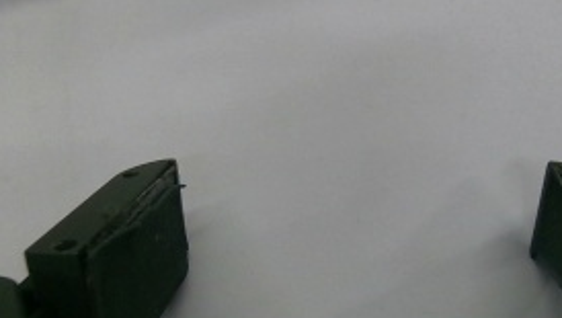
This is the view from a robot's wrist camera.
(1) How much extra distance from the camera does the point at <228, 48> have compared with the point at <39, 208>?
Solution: Approx. 2.0 cm.
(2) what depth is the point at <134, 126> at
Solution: Approx. 12.9 cm.
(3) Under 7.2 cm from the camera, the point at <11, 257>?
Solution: No.
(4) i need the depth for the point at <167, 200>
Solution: Approx. 8.9 cm.
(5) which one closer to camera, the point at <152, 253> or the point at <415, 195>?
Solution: The point at <152, 253>.
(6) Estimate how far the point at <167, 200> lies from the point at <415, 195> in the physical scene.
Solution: Approx. 6.1 cm.
